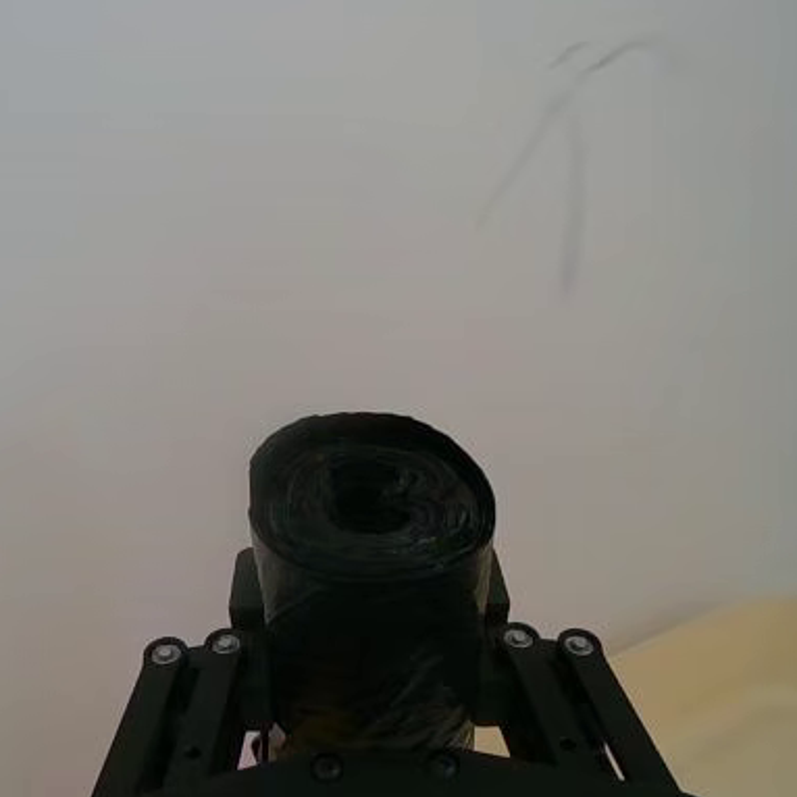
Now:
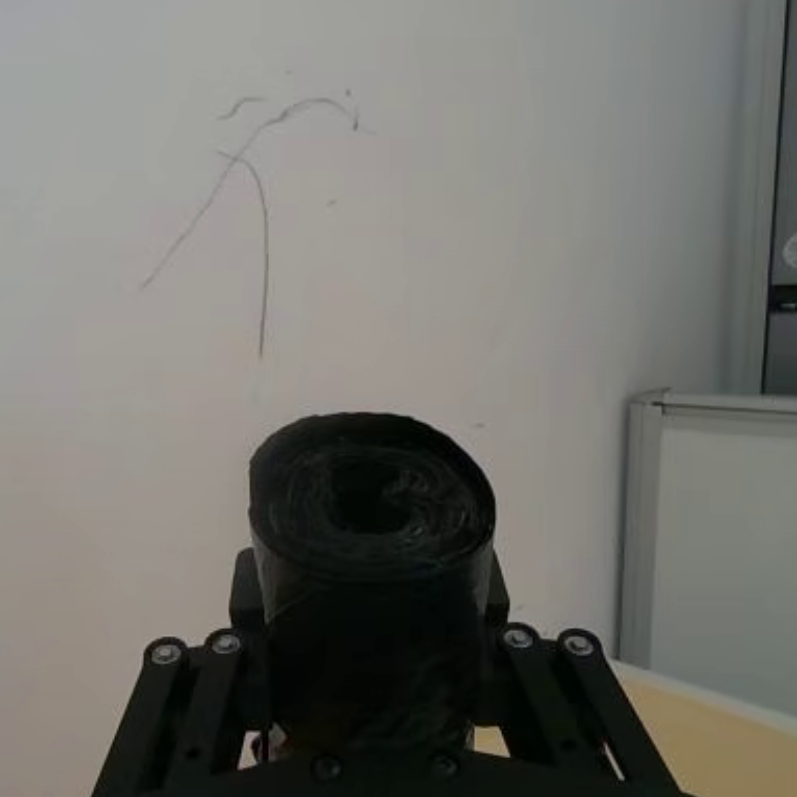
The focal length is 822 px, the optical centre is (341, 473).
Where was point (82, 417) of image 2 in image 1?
[411, 352]
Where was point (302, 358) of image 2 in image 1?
[597, 302]
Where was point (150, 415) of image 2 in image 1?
[466, 352]
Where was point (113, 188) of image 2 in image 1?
[447, 145]
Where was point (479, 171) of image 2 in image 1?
[773, 112]
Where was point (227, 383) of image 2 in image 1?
[531, 324]
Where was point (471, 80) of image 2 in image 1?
[771, 18]
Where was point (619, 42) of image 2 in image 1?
out of view
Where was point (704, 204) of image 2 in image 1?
out of view
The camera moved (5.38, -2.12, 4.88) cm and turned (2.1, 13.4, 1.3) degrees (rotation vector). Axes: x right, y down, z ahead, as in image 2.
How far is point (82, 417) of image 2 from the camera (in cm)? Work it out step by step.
In image 1: (411, 352)
Lens distortion: small
Without the rotation = (411, 352) rotated by (-2.1, -13.4, -1.3) degrees = (215, 383)
Parallax in x = 215 - 82 = 133 px
Pixels from centre = 215 - 341 = -126 px
Depth = (focal length * move right - pixels from centre * move ahead) / parallax = (822 * 5.38 - (-126) * 4.88) / 133 = (4422.36 - (-614.88)) / 133 = 5037.24 / 133 = 37.9 cm
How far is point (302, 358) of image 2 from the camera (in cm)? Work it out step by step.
In image 1: (597, 302)
Lens distortion: small
Without the rotation = (597, 302) rotated by (-2.1, -13.4, -1.3) degrees = (393, 337)
Parallax in x = 393 - 302 = 91 px
Pixels from centre = 393 - 341 = 52 px
Depth = (focal length * move right - pixels from centre * move ahead) / parallax = (822 * 5.38 - 52 * 4.88) / 91 = (4422.36 - 253.76) / 91 = 4168.6 / 91 = 45.8 cm
